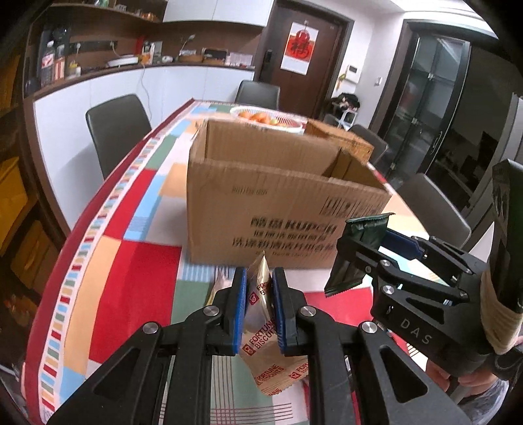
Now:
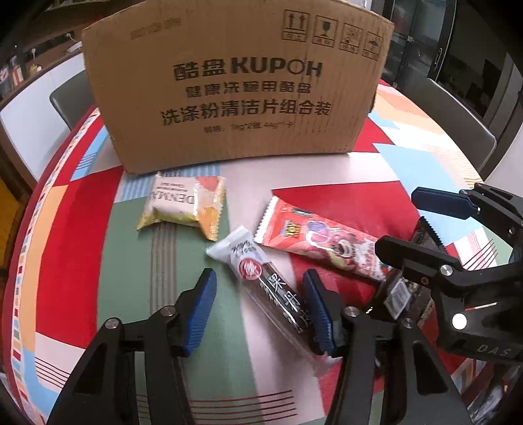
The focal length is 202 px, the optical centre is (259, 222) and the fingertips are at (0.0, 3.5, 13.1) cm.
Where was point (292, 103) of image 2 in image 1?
[312, 245]
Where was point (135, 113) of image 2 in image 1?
[216, 233]
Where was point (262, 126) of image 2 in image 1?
[290, 255]
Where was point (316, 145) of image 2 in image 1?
[318, 265]
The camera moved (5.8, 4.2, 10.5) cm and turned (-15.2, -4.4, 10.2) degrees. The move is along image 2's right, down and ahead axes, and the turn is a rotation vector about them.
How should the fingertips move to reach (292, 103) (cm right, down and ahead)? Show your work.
Same point in image 1: (312, 245)
Lens distortion: too large to triangulate
Depth by eye ≈ 13.4 cm
Right of the camera ≈ 2.6 cm
Down from the camera ≈ -9.2 cm
From the fingertips = (right, down, depth) - fingertips = (2.6, -9.2, 13.4) - (0.0, 3.5, 13.1) = (2.6, -12.7, 0.3) cm
If I closed now, would that point be between the fingertips? no
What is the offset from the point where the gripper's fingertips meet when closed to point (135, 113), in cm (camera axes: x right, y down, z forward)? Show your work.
Same point in image 1: (216, 233)
Lens distortion: too large to triangulate
Depth by eye ≈ 11.2 cm
Right of the camera ≈ -9.2 cm
Down from the camera ≈ -8.1 cm
From the fingertips = (right, down, depth) - fingertips = (-9.2, -8.1, 11.2) - (0.0, 3.5, 13.1) = (-9.2, -11.6, -1.9) cm
If I closed now, would that point be between the fingertips? no
